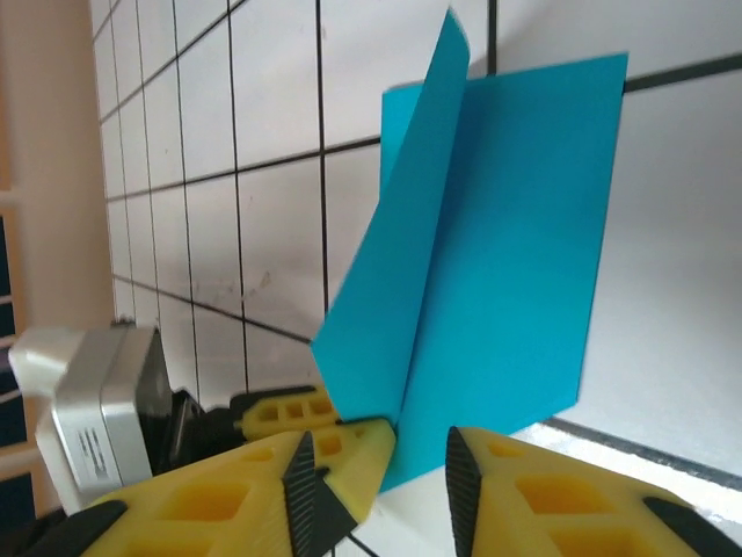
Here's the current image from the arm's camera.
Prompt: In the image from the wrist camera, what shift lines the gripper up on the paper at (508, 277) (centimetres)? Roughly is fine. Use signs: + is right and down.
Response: [4, -1]

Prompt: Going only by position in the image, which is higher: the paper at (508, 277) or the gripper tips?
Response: the paper at (508, 277)

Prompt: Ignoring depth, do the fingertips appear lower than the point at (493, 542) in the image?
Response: no

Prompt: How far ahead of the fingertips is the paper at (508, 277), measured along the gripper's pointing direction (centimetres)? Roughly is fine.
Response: 7

